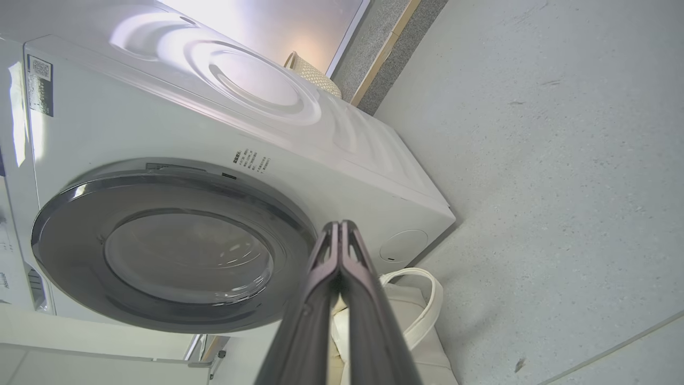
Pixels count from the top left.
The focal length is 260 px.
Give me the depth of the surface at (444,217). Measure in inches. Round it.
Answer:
Looks like 22 in.
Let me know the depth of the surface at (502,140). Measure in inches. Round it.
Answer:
Roughly 23 in.
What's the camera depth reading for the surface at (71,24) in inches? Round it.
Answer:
The surface at (71,24) sits about 13 in away.
